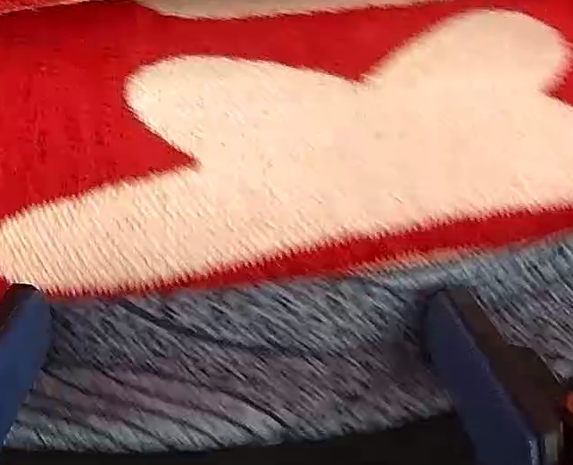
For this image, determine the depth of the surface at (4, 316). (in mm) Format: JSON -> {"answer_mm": 99}
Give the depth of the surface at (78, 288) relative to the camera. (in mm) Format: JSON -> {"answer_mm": 119}
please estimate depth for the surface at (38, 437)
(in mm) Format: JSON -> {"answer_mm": 116}
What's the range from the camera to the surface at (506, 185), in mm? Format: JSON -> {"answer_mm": 125}
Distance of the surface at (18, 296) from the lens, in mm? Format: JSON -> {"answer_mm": 104}
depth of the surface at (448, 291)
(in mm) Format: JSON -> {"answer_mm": 115}
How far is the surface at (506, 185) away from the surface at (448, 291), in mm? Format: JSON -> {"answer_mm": 31}
